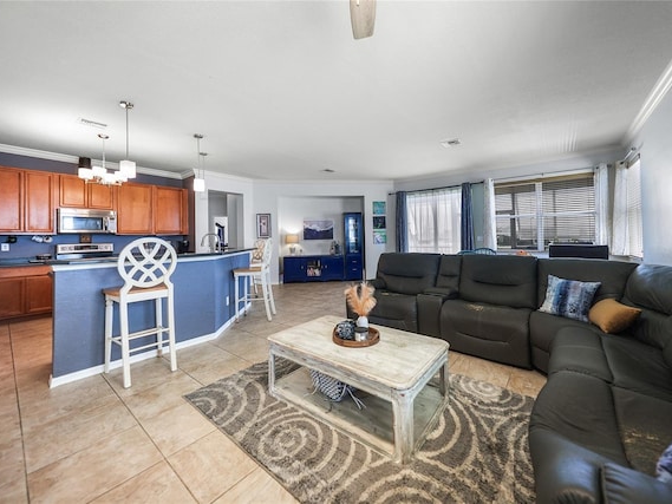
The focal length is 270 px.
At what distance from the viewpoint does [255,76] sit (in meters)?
2.40

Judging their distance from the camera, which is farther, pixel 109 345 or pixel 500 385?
pixel 109 345

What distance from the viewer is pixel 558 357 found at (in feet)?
5.21

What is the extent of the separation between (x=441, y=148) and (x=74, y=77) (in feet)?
14.2

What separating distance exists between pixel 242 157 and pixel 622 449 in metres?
5.23

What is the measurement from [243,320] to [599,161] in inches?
247

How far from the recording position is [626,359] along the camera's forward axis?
1473 mm

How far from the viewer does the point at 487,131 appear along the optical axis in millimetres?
3578

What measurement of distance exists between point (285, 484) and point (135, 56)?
3003mm

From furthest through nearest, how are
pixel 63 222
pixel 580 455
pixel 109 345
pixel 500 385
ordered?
pixel 63 222
pixel 109 345
pixel 500 385
pixel 580 455

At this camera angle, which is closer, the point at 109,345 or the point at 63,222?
the point at 109,345

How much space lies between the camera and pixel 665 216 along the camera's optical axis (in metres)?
2.51

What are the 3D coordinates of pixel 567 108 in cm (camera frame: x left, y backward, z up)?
(-260, -290, 161)

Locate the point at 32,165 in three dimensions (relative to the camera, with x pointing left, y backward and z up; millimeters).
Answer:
(4516, -4381, 1296)

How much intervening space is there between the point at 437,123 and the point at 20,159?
5940 millimetres

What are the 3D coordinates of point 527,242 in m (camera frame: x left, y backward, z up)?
(-3.84, -5.23, 0.19)

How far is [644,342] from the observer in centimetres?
173

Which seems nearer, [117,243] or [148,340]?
[148,340]

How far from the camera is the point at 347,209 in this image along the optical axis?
25.0ft

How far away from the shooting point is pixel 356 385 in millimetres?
1494

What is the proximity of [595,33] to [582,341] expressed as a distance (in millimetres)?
2156

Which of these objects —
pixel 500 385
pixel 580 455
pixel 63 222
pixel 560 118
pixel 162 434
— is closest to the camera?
pixel 580 455

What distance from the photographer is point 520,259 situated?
9.03ft
